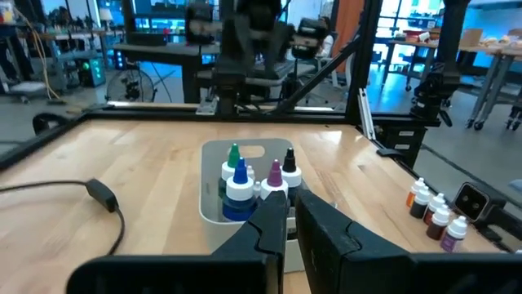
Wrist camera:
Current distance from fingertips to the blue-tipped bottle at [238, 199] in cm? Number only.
15.3

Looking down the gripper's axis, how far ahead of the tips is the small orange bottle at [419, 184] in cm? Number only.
26.1

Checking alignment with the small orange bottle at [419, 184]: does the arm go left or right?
right

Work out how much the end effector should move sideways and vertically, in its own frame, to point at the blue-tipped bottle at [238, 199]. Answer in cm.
left by 3.4 / down by 7.7

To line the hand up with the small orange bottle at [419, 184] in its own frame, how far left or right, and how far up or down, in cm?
right by 22.7 / down by 13.0

